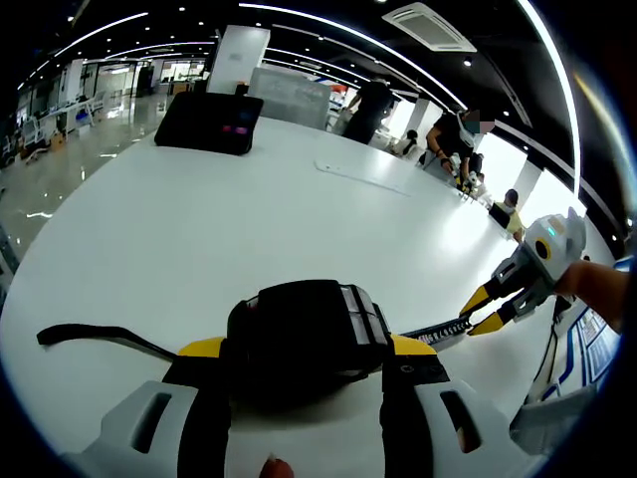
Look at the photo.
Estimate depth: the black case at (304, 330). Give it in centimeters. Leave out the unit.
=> 7
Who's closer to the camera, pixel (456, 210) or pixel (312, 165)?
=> pixel (312, 165)
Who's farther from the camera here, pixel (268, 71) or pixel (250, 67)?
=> pixel (250, 67)
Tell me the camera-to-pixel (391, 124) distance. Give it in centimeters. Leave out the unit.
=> 508
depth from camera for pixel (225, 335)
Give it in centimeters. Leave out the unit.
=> 14
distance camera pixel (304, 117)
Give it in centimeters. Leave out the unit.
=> 105
